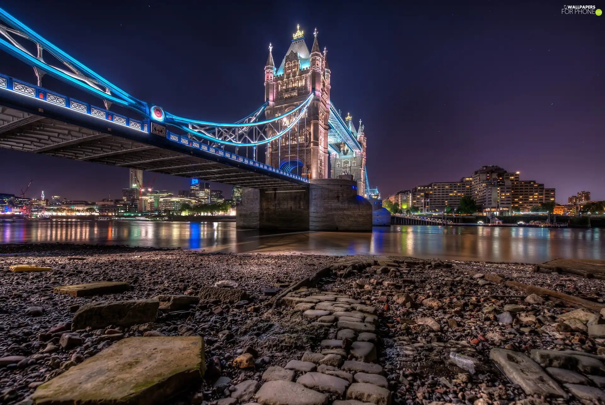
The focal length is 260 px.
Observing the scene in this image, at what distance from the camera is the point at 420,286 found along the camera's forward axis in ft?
19.3

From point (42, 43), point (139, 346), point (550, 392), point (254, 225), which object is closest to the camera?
point (550, 392)

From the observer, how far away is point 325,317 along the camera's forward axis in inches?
144

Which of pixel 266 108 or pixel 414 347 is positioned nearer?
pixel 414 347

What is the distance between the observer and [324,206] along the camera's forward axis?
3700cm

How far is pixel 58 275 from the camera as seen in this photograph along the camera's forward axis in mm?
6754

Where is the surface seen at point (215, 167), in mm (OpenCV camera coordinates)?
(-9379, -3728, 28219)

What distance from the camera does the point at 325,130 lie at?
57.8 meters

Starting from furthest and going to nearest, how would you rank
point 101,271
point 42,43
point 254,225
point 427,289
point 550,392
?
point 254,225, point 42,43, point 101,271, point 427,289, point 550,392

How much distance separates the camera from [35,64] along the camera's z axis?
14.1 m

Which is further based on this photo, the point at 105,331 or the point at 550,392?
the point at 105,331

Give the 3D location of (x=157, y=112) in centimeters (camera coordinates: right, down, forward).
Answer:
(-1086, -674, 1950)

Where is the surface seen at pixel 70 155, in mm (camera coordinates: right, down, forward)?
(-18643, -3779, 20953)

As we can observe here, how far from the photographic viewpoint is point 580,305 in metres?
4.49

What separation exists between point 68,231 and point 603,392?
160ft

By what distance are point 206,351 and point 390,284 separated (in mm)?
4207

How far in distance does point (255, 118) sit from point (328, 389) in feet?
169

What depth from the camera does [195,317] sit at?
3.89 metres

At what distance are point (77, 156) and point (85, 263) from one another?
697 inches

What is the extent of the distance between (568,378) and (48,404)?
400 centimetres

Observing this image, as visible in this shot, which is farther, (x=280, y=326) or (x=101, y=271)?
(x=101, y=271)

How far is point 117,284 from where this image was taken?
5191 millimetres

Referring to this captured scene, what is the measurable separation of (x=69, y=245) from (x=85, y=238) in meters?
9.08
